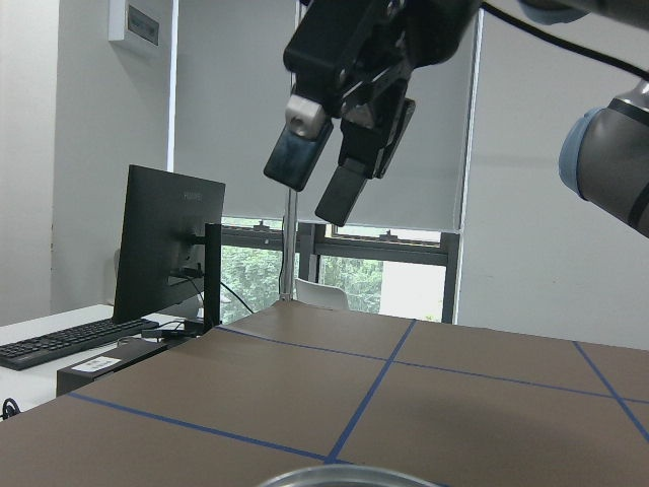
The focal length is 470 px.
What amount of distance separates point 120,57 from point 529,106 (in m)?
2.00

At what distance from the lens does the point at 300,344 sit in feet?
3.35

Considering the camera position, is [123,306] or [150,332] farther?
[150,332]

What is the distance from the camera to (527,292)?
2116mm

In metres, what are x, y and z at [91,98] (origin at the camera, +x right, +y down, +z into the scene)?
(-1.134, -0.715, 2.291)

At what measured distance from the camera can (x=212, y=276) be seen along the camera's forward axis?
1.25 m

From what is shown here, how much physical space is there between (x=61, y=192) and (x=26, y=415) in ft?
6.07

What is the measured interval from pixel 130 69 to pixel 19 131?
620mm

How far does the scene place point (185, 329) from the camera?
4.107 feet

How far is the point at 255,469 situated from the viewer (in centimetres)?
55.4

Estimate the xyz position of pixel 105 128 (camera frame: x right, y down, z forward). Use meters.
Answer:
(-1.102, -0.591, 2.373)

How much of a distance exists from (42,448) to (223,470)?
0.22 metres

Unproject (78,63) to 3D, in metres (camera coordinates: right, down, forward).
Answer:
(-1.158, -0.858, 2.211)

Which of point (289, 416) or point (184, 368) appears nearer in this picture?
point (289, 416)

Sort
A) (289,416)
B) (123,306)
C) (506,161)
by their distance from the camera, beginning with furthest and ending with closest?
(506,161) > (123,306) > (289,416)

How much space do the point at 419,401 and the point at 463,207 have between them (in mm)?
1519

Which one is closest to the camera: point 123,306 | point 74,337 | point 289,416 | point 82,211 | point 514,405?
point 289,416

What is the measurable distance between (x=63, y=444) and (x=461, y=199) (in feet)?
6.27

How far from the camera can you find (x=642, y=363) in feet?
3.50

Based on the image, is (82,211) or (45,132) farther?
(82,211)

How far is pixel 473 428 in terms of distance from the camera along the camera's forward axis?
0.71 meters

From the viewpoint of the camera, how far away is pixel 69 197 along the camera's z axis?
2.25 meters

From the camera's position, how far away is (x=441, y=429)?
0.70 meters
